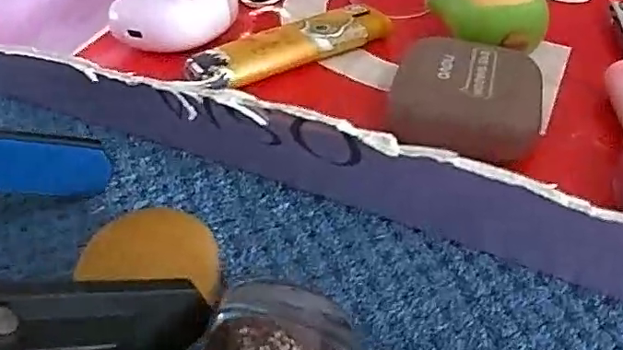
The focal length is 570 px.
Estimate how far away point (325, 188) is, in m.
0.157
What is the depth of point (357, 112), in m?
0.186
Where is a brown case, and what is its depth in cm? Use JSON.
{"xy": [471, 99], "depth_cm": 16.2}
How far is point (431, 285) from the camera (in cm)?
14.3
